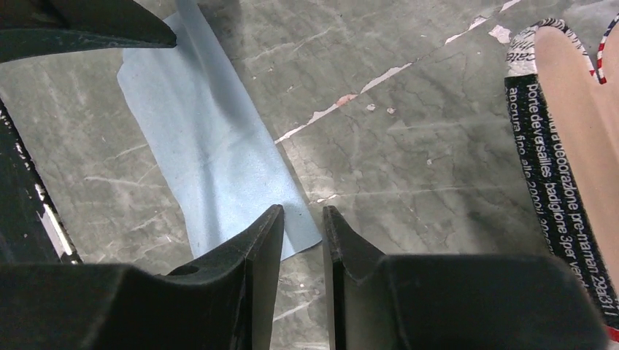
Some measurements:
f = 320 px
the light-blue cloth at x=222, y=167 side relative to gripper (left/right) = left
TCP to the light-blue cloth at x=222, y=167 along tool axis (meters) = 0.027
